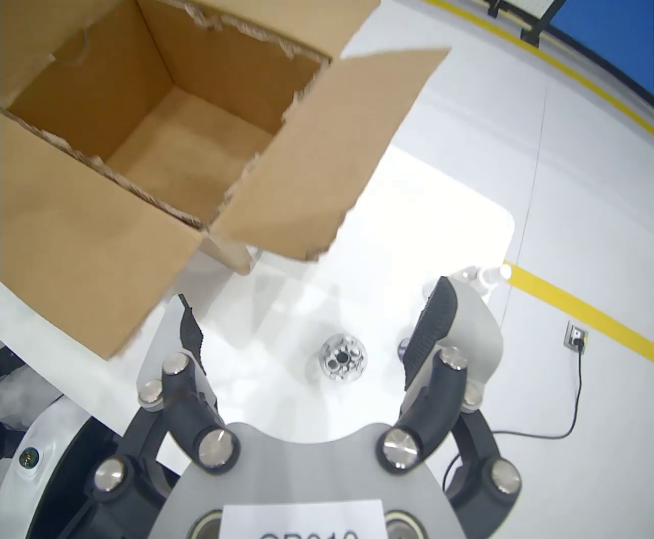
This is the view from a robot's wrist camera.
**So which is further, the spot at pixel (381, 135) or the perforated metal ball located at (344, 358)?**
The perforated metal ball located at (344, 358)

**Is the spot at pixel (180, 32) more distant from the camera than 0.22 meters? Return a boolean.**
True

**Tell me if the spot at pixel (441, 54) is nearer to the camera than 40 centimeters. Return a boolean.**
True

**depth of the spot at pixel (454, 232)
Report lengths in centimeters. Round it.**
About 40 centimeters

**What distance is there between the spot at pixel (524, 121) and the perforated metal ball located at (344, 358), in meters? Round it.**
About 1.72 meters

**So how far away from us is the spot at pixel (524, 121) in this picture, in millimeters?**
About 1232 millimeters

